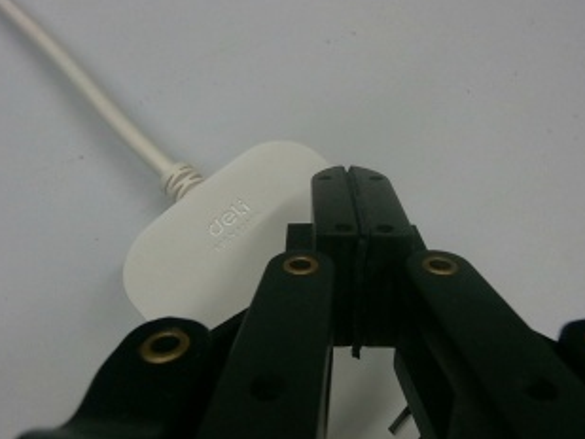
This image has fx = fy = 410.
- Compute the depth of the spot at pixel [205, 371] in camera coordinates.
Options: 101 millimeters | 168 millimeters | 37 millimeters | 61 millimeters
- 61 millimeters
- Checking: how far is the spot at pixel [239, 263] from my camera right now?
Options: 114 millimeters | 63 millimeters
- 114 millimeters
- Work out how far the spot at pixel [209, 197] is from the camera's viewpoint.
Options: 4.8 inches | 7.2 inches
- 4.8 inches
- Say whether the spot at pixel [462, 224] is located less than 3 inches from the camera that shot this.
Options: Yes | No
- No
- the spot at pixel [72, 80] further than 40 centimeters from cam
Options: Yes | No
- No
